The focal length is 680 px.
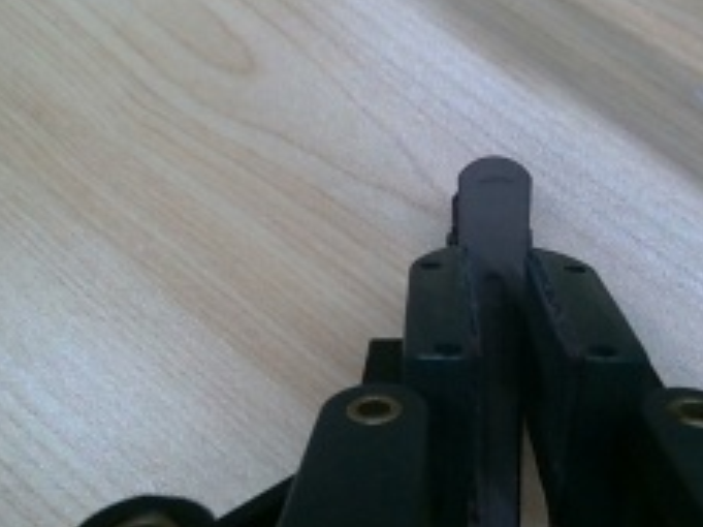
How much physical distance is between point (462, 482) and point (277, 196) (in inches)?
2.71

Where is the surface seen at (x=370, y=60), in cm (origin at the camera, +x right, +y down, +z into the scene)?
(0.4, -4.0, 13.3)

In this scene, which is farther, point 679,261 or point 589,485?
point 679,261

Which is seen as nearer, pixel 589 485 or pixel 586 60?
pixel 589 485

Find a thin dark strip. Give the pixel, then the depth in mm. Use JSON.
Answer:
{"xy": [493, 196], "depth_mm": 95}

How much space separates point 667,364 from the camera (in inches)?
4.31

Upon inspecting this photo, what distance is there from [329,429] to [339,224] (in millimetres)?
61

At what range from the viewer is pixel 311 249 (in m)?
0.12

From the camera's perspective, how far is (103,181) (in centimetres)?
13.4

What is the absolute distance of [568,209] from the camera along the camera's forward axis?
0.391 feet

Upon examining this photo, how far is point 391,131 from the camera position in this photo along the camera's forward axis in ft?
0.42

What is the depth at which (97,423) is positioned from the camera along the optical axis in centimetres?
12.1

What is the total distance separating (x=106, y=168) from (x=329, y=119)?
4.3 centimetres

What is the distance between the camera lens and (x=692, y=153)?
11.9 centimetres

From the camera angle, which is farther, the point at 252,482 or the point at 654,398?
the point at 252,482

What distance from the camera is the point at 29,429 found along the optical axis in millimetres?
122

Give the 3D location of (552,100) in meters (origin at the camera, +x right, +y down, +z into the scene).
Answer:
(0.039, -0.031, 0.126)

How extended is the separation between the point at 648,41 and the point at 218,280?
0.308 ft
